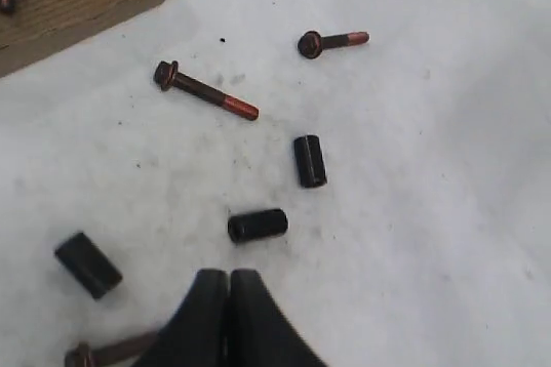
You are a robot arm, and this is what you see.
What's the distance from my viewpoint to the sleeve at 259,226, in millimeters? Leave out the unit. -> 302
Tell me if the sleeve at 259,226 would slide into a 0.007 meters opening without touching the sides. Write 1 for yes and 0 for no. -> 0
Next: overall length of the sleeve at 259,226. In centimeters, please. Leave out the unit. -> 3.8
